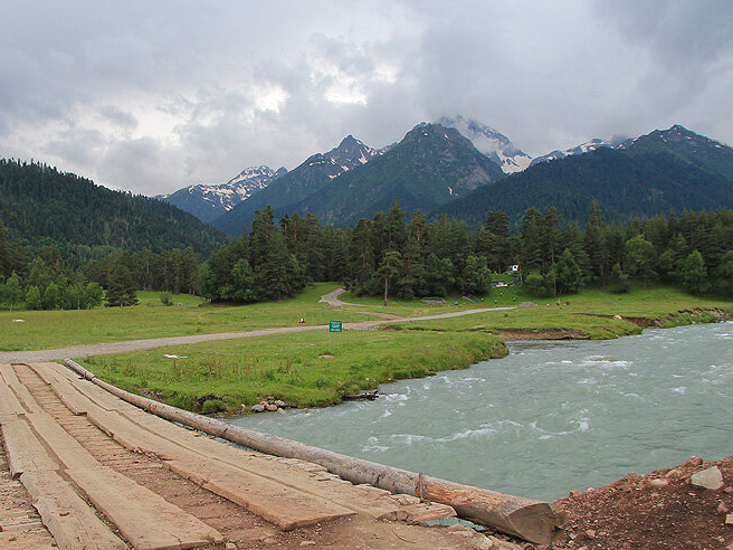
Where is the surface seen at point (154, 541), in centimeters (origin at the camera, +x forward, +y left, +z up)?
(515, 232, -292)

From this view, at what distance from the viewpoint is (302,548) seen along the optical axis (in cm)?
542

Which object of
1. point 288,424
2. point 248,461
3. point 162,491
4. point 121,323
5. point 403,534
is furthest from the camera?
point 121,323

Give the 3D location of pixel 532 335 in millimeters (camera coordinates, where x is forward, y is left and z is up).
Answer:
(45008, -14256, -5498)

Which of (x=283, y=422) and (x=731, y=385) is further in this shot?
(x=731, y=385)

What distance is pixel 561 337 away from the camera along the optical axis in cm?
4456

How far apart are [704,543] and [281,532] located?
4634 millimetres

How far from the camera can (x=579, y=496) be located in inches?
295

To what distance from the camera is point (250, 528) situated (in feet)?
19.3

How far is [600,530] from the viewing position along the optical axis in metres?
6.21

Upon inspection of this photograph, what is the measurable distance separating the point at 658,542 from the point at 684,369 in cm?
2486

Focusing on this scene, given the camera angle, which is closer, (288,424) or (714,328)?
(288,424)

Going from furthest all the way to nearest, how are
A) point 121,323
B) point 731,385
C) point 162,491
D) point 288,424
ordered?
point 121,323 → point 731,385 → point 288,424 → point 162,491

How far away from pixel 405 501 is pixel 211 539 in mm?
2806

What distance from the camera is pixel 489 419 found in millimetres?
17294

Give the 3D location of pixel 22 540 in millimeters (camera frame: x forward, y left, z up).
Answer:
(5119, 3828, -2964)

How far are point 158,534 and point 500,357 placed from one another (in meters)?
30.7

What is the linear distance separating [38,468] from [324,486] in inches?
195

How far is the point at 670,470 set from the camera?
6.96 metres

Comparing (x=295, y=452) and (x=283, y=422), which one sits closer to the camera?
(x=295, y=452)

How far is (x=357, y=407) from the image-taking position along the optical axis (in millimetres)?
19842

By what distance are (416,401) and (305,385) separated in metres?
5.04

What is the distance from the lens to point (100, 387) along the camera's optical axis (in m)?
17.7
